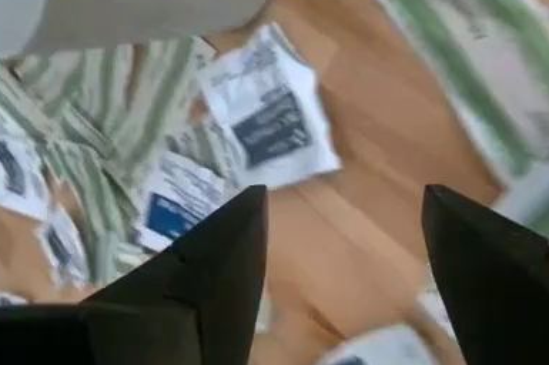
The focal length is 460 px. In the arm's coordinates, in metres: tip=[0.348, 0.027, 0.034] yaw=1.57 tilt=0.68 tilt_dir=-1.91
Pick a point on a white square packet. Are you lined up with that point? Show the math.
White square packet: pixel (270, 123)
Where the gripper would land, going straight down: (423, 169)
Offset right in the image ~ -0.058 m
Offset up in the image ~ 0.010 m
Image right, in the arm's axes = (cos(yaw), sin(yaw)) = (cos(1.57), sin(1.57)) = (0.001, 1.000)
Image up, in the arm's axes = (-sin(yaw), cos(yaw)) = (-1.000, 0.001)
Move = offset right * image right + offset up * image up = -0.058 * (0.001, 1.000) + 0.010 * (-1.000, 0.001) = (-0.010, -0.058) m
New position = tip + move = (0.348, 0.027) + (-0.010, -0.058) = (0.338, -0.031) m
Distance to move = sqrt((-0.010)**2 + (-0.058)**2) = 0.059 m
Lined up (within 0.02 m)? 0.059 >= 0.02, so no
